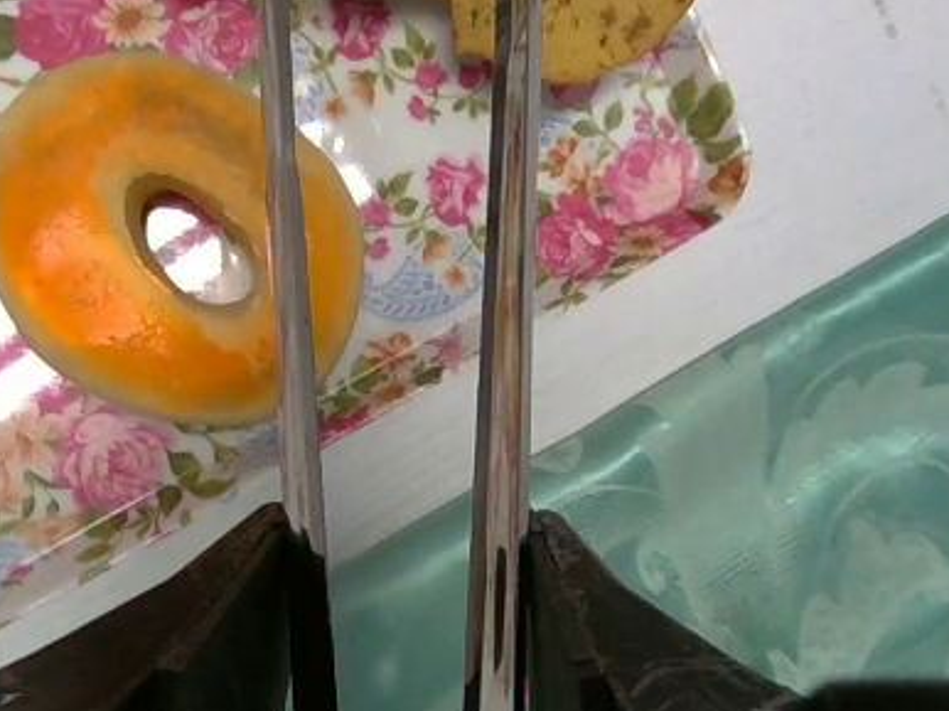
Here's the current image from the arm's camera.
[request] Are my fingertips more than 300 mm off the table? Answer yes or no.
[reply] no
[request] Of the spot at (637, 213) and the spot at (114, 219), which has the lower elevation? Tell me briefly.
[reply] The spot at (637, 213) is lower.
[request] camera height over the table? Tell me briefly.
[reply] The camera is at 279 mm.
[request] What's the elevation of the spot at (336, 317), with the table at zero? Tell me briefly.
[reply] Its height is 39 mm.
